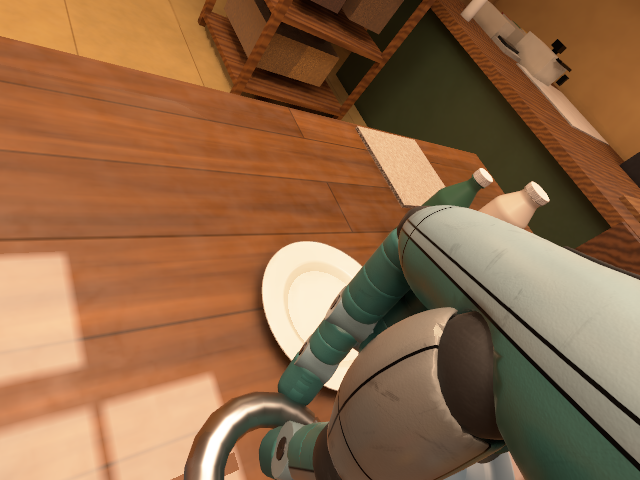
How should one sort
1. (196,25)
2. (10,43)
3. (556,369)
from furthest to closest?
(196,25) > (10,43) > (556,369)

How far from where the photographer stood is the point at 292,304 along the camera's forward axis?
2.020ft

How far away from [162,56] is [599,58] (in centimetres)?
367.3

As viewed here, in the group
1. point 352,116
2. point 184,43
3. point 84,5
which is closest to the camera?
point 84,5

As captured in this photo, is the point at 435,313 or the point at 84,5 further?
the point at 84,5

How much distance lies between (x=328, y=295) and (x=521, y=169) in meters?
2.030

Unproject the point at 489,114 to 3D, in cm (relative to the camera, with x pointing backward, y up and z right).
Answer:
(-241.4, 74.8, 101.0)

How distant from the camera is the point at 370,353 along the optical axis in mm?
99

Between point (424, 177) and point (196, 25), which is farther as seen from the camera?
point (196, 25)

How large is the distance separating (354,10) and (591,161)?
161.0 cm

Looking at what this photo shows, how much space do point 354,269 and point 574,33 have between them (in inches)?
167.11

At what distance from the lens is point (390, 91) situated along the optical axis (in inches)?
115.76

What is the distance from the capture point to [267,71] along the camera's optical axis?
98.50 inches

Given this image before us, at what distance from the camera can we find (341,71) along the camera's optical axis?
3.293 metres

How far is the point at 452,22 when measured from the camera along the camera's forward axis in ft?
8.191

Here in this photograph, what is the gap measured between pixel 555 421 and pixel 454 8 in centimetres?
331.0

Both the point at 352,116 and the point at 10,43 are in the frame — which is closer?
the point at 10,43

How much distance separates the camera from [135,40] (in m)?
2.076

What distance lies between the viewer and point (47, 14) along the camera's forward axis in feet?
5.970

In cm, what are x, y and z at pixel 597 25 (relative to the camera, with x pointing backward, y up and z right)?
(-359.6, 190.5, 246.4)

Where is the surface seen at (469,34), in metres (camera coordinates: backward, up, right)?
(-2.486, 1.262, 0.918)

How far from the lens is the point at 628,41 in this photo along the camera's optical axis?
3.437 m

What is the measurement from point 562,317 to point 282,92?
2570mm
